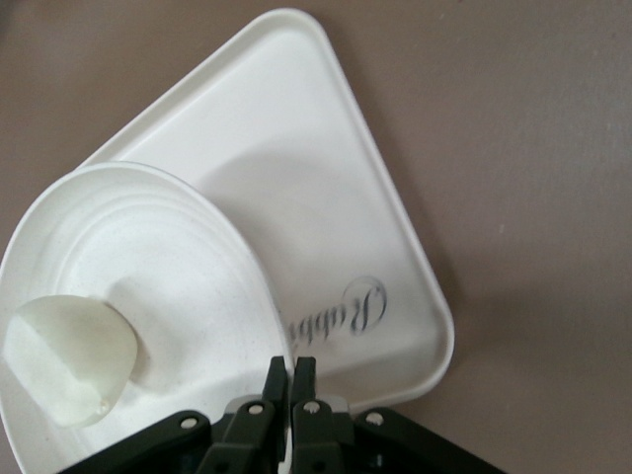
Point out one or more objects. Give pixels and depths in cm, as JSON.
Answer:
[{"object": "tray", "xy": [326, 197], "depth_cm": 21.0}, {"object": "plate", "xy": [149, 276], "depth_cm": 20.3}, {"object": "bun", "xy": [70, 360], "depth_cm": 18.0}]

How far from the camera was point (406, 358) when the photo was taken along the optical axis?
196 mm

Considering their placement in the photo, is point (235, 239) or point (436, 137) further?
point (436, 137)

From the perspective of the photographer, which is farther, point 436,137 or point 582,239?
point 436,137

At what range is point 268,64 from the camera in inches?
8.73

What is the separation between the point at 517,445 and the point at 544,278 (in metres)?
0.08

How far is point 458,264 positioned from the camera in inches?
7.30

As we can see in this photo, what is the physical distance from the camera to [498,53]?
174 mm

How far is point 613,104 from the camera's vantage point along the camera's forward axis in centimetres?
15.7

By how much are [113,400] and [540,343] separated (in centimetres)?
20.5

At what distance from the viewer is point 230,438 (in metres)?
0.10

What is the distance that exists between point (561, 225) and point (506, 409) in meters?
0.09

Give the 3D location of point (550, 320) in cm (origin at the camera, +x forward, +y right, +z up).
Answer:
(17.0, 10.4, -3.7)

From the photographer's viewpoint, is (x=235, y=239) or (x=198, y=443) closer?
(x=198, y=443)

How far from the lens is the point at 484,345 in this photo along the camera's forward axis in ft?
0.60

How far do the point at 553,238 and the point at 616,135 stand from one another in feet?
0.16

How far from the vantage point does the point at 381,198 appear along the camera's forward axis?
7.79 inches

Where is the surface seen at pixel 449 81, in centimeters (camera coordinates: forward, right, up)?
(18.4, 6.3, 7.6)
